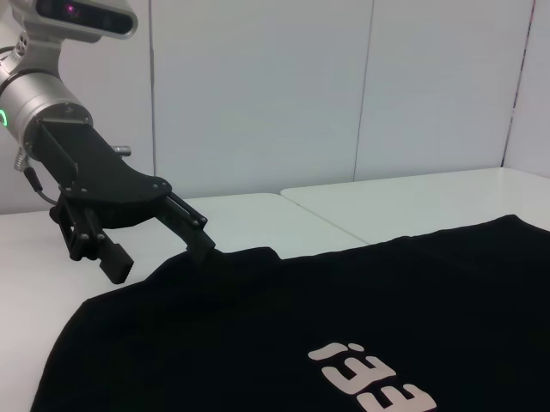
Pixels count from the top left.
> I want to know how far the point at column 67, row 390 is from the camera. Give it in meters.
Roughly 0.373m
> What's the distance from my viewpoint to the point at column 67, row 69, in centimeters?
Roughly 72.0cm
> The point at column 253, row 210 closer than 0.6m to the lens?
No
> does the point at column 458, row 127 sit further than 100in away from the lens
No
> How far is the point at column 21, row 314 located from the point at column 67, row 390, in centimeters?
Roughly 14.9cm
